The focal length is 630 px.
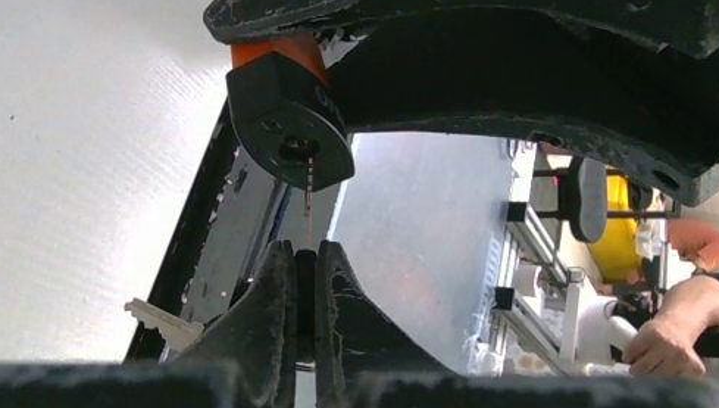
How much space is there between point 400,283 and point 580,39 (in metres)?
0.449

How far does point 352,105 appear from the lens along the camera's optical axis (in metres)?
0.192

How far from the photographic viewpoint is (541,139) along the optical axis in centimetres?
17.8

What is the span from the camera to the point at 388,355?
0.273 feet

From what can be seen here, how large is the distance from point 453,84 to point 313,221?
0.309 meters

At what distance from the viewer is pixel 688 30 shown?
0.346 ft

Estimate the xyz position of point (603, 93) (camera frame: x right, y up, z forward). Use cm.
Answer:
(6.2, 2.8, 16.4)

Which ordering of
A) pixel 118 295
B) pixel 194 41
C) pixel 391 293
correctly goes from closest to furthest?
pixel 118 295, pixel 194 41, pixel 391 293

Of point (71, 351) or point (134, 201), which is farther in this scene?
point (134, 201)

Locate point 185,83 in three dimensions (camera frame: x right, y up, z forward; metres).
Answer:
(-0.105, 0.073, 0.372)

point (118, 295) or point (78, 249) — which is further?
point (118, 295)

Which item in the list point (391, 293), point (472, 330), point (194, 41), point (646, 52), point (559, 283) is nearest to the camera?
point (646, 52)

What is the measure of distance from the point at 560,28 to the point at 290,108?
8.0 cm

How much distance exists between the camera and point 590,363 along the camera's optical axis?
1.044 metres

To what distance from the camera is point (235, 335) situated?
0.290 feet

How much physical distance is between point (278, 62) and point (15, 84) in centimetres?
18.9

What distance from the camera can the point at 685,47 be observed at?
11.0 centimetres

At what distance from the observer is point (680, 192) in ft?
0.525

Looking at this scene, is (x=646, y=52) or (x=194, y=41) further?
(x=194, y=41)

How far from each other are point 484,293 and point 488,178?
14.2cm

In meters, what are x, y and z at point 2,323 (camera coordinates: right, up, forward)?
(-0.164, -0.055, 0.280)

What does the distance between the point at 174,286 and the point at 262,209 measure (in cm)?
8.7

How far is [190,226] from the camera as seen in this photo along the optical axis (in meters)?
0.381
